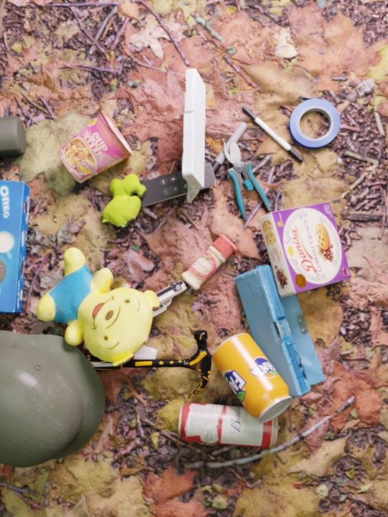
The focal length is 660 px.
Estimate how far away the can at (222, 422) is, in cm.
114.0
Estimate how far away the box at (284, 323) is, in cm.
116.4
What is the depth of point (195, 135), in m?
1.113
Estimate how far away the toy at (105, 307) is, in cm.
112.7
